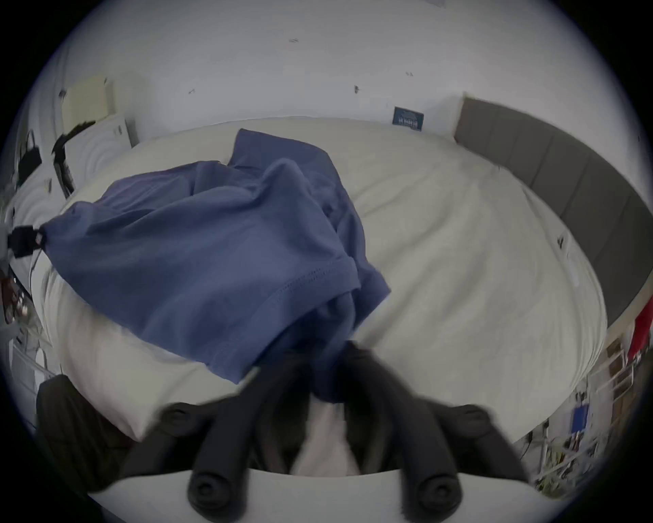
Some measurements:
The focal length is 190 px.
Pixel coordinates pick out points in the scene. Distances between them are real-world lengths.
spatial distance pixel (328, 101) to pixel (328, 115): 3.3 inches
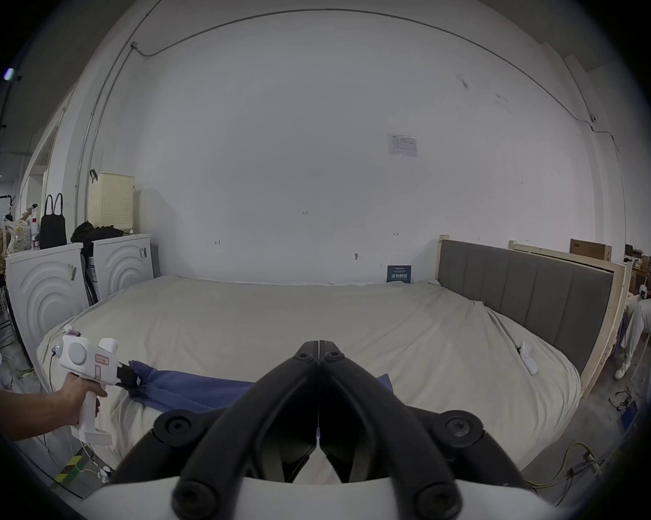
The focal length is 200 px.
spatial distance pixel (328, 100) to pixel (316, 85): 6.7 inches
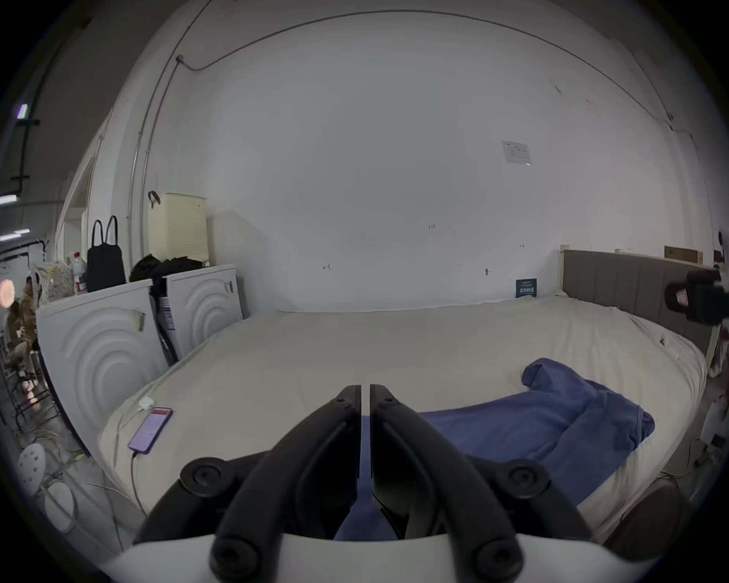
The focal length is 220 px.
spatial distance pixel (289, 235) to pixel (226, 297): 21.6 inches
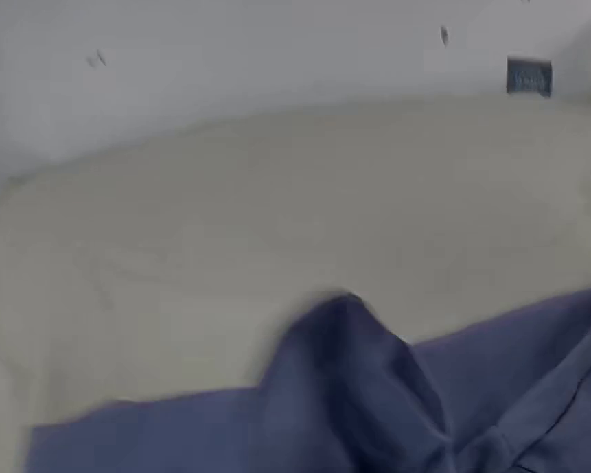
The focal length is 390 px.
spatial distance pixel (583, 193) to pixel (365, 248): 11.9 inches
